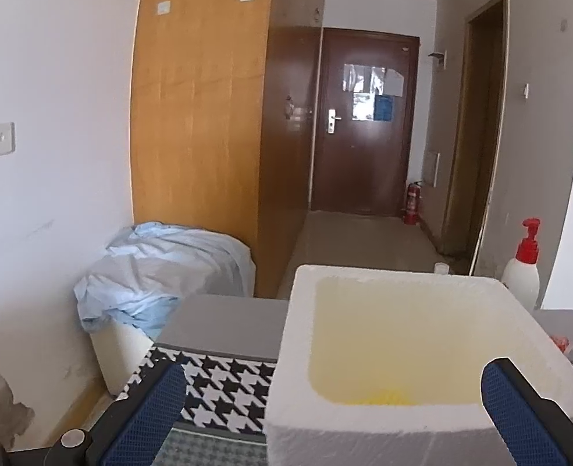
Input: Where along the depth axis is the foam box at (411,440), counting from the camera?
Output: I'd estimate 0.13 m.
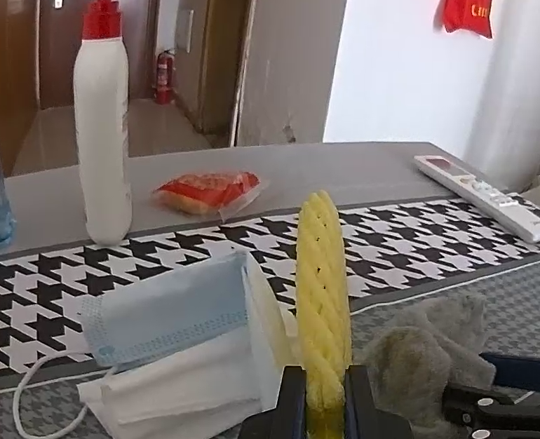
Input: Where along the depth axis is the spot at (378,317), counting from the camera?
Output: I'd estimate 0.26 m.
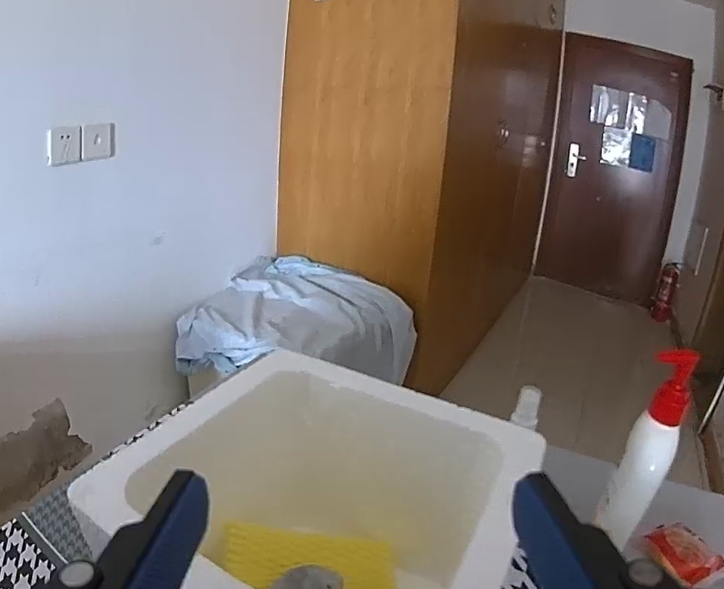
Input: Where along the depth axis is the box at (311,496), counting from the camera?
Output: I'd estimate 0.30 m.
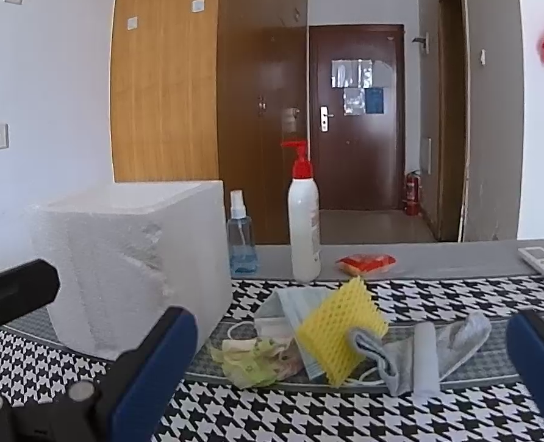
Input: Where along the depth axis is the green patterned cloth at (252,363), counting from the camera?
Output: I'd estimate 0.31 m.
